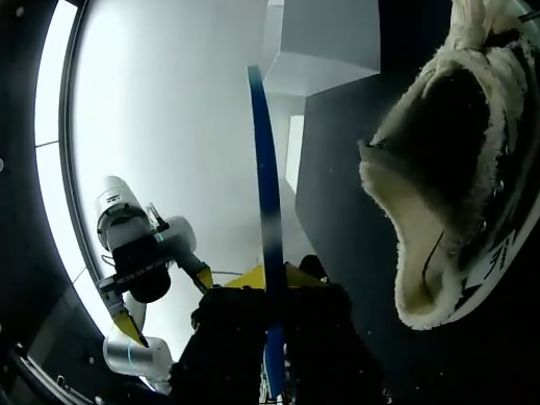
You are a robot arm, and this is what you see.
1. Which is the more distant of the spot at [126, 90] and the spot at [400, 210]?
the spot at [126, 90]
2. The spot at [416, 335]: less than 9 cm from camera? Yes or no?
no
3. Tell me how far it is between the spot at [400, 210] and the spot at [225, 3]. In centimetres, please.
approx. 166.9 cm
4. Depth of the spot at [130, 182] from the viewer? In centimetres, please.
approx. 146.9 cm
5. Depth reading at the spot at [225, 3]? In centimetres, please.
approx. 101.3 cm
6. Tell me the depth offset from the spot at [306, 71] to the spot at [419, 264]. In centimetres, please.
approx. -15.7 cm
